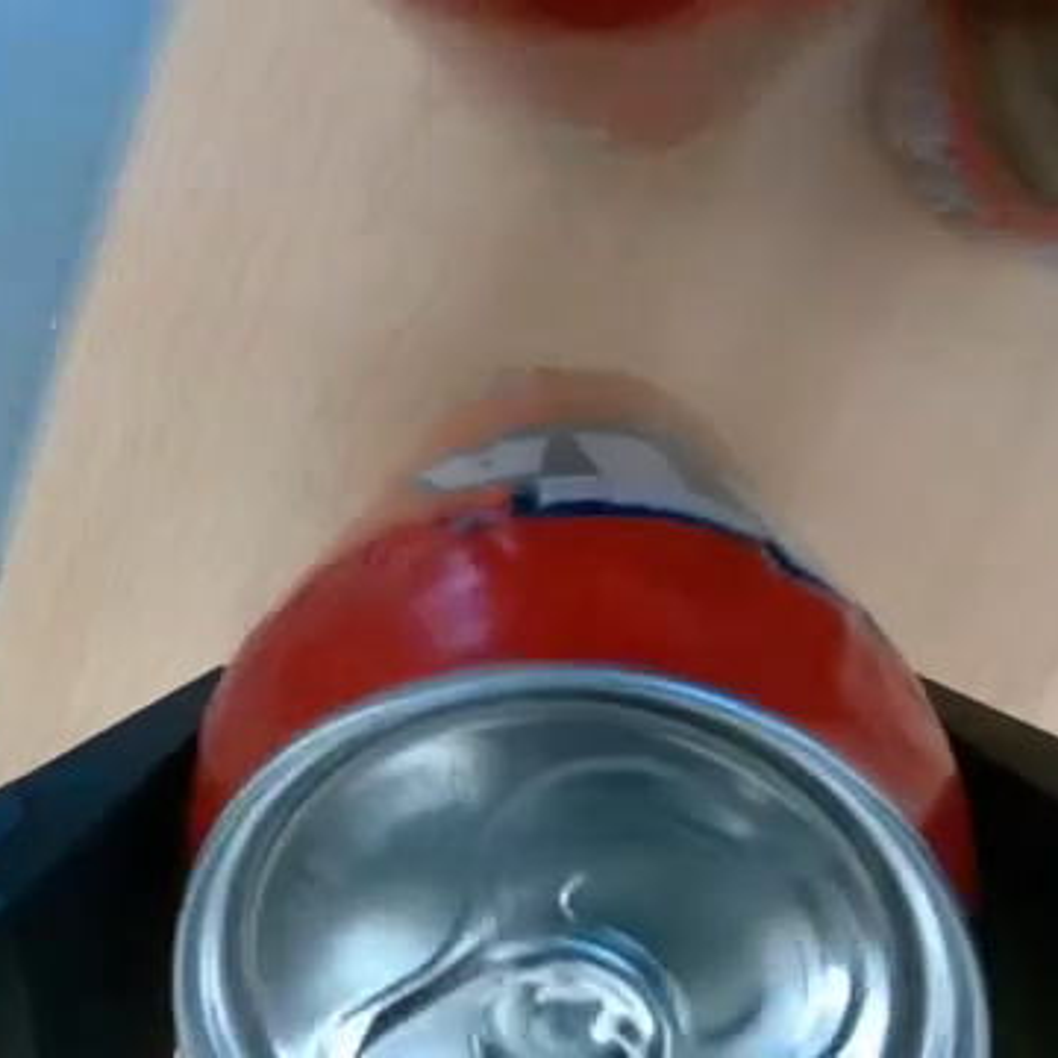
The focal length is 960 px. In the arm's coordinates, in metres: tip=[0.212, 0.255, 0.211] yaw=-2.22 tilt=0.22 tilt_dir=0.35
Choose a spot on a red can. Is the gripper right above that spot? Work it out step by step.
Red can: pixel (645, 92)
Spot straight below the gripper: (528, 705)
Gap right in the image ≈ 0.011 m
Gap up in the image ≈ 0.078 m
Image right, in the arm's axes = (cos(yaw), sin(yaw)) = (cos(-2.22), sin(-2.22)) = (-0.605, -0.797)
Image up, in the arm's axes = (-sin(yaw), cos(yaw)) = (0.797, -0.605)
Move = gap right × image right + gap up × image up = 0.011 × (-0.605, -0.797) + 0.078 × (0.797, -0.605) = (0.056, -0.056) m
Target = tip + move = (0.212, 0.255) + (0.056, -0.056) = (0.268, 0.199) m
Length of the move = √(0.056² + (-0.056)²) = 0.079 m
Lined up (within 0.02 m)? 0.079 ≥ 0.02, so no
